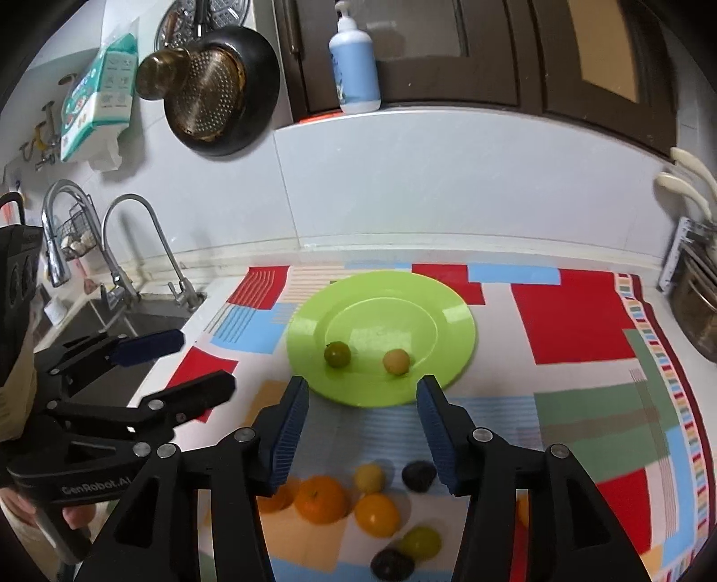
**If a slot were just wide enough for the green plate seen at (377, 312) to pass through, could the dark fruit seen at (419, 473) pass through it too?
A. no
B. yes**
B. yes

**If held right in front of the wrist camera, which would block more of the view, the green plate seen at (377, 312) or the dark fruit seen at (419, 473)?
A. the dark fruit
B. the green plate**
B. the green plate

